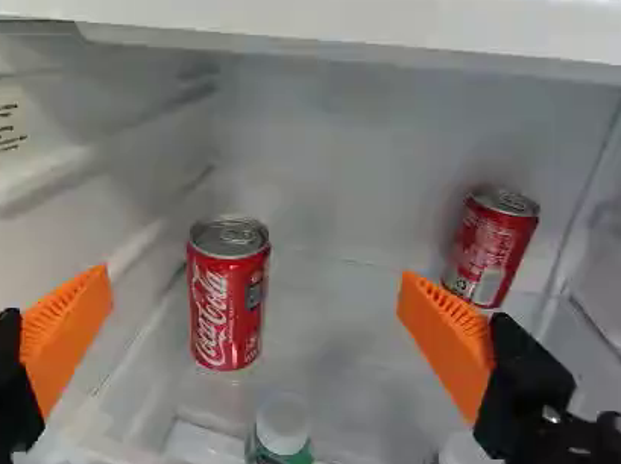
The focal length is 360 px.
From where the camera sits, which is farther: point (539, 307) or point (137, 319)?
point (539, 307)

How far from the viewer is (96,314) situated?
6.18 inches

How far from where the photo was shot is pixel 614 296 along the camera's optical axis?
358mm

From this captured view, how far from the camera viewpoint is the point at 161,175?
273mm

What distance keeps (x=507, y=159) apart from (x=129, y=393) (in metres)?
0.389

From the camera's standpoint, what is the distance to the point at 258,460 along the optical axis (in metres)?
0.283

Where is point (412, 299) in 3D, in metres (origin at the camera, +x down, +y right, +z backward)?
(0.031, 0.046, -0.180)

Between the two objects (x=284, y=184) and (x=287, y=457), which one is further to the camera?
(x=284, y=184)

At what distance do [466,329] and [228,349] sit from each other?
163 mm

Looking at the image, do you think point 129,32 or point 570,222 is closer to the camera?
point 129,32

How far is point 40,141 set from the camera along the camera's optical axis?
0.495 ft

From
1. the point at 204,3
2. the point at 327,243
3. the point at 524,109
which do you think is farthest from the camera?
the point at 327,243

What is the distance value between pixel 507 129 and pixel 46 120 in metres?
0.369

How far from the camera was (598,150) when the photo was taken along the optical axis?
358 mm

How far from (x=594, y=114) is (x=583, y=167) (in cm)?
4.9

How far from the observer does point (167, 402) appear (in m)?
0.371

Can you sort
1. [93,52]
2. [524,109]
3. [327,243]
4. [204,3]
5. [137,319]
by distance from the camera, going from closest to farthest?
[204,3]
[93,52]
[137,319]
[524,109]
[327,243]

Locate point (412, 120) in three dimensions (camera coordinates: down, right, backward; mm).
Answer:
(-108, 97, -360)

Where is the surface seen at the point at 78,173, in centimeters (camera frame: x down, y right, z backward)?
(-3.1, -12.5, -17.9)

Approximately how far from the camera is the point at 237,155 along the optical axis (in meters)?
0.392

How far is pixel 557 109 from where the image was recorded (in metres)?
0.345

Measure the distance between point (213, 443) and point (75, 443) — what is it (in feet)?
0.727

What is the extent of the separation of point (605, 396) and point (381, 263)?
212 millimetres
